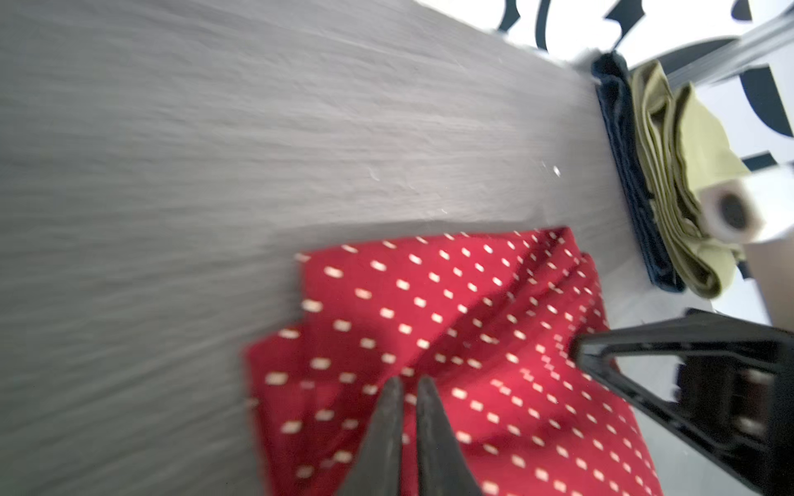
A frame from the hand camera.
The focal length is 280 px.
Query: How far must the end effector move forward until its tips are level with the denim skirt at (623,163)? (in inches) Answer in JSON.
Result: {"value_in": 10.1}
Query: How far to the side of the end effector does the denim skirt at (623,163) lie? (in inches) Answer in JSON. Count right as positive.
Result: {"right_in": 9.9}
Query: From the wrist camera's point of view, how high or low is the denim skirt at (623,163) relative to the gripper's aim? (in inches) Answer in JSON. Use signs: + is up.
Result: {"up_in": 0.6}
